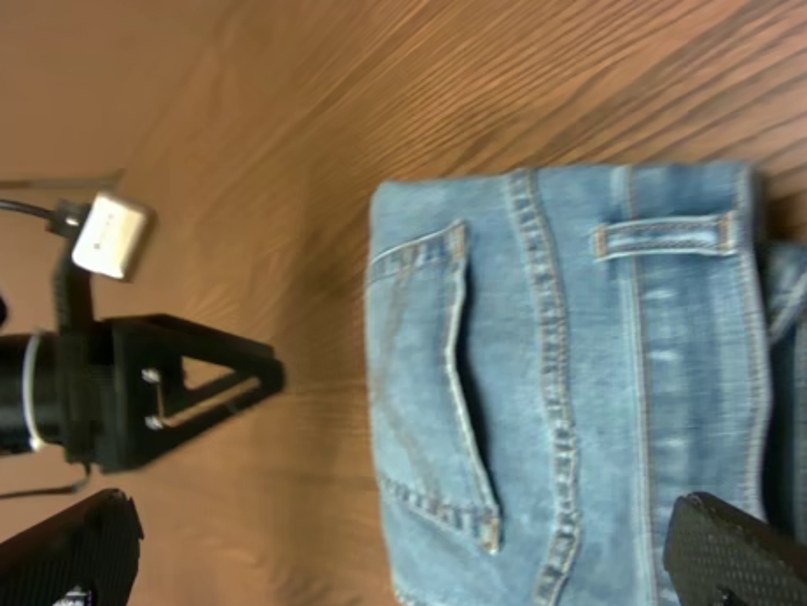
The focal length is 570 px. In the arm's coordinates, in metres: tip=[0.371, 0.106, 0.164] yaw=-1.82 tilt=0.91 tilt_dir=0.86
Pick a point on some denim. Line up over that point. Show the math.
Denim: at (604, 333)
Going straight down, the gripper lands at: (711, 406)
Offset right in the picture ≈ -0.032 m
Offset up in the picture ≈ 0.021 m
Picture right, in the arm's axes = (cos(yaw), sin(yaw)) = (cos(-1.82), sin(-1.82)) = (-0.247, -0.969)
Picture up, in the arm's axes = (-sin(yaw), cos(yaw)) = (0.969, -0.247)
Move = offset right × picture right + offset up × picture up = -0.032 × (-0.247, -0.969) + 0.021 × (0.969, -0.247) = (0.028, 0.026) m
New position = tip + move = (0.371, 0.106) + (0.028, 0.026) = (0.399, 0.132) m
Distance to move = √(0.028² + 0.026²) = 0.038 m
Lined up to begin with (within 0.02 m)? 0.038 ≥ 0.02, so no
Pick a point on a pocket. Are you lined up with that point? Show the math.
Pocket: at (433, 479)
Going straight down, the gripper lands at: (711, 406)
Offset right in the picture ≈ -0.118 m
Offset up in the picture ≈ -0.055 m
Picture right, in the arm's axes = (cos(yaw), sin(yaw)) = (cos(-1.82), sin(-1.82)) = (-0.247, -0.969)
Picture up, in the arm's axes = (-sin(yaw), cos(yaw)) = (0.969, -0.247)
Move = offset right × picture right + offset up × picture up = -0.118 × (-0.247, -0.969) + (-0.055) × (0.969, -0.247) = (-0.024, 0.128) m
New position = tip + move = (0.371, 0.106) + (-0.024, 0.128) = (0.347, 0.234) m
Distance to move = √((-0.024)² + 0.128²) = 0.130 m
Lined up (within 0.02 m)? 0.130 ≥ 0.02, so no
